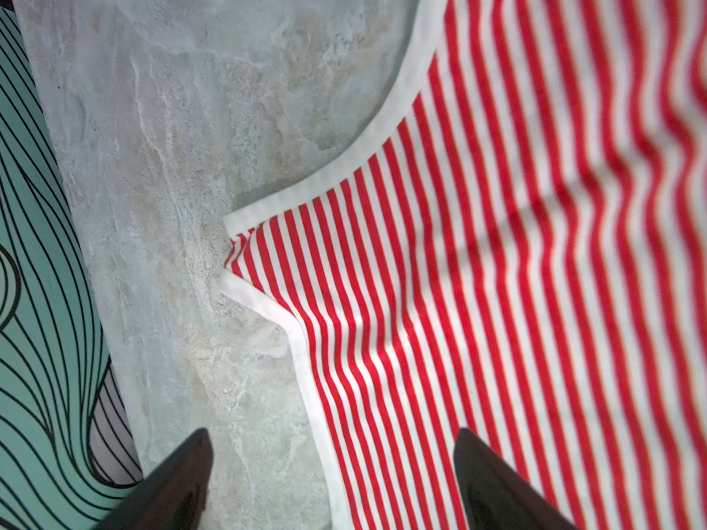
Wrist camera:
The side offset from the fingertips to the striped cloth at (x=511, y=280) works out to 0.085 m to the right.
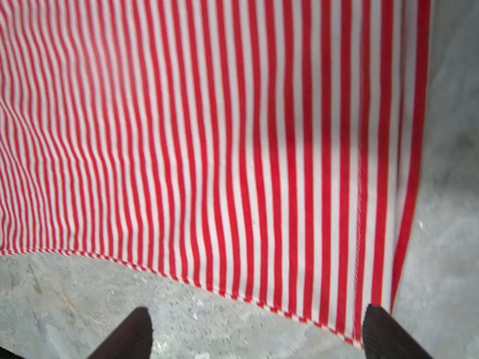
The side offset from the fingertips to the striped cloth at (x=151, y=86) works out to 0.063 m to the left.
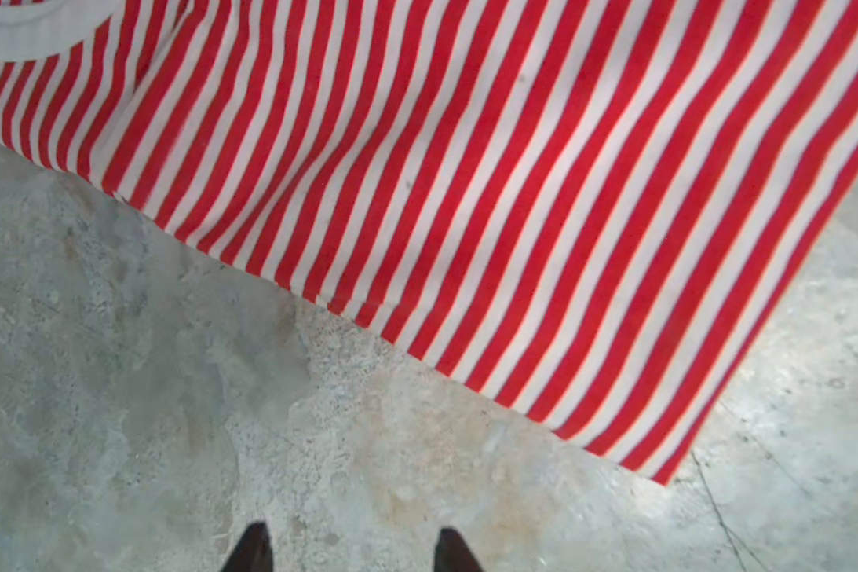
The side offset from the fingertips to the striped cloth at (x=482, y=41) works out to 0.042 m to the right.
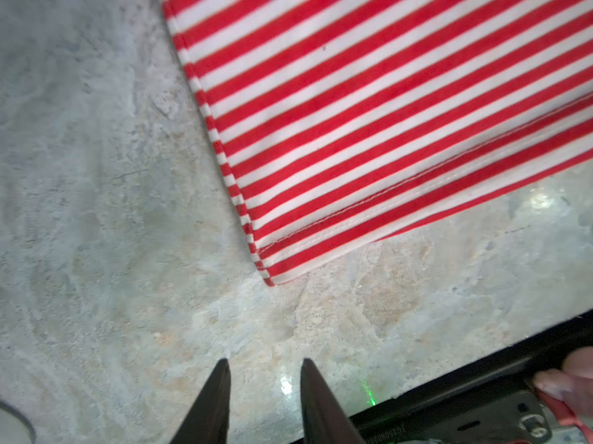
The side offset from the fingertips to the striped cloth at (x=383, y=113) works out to 0.051 m to the right.
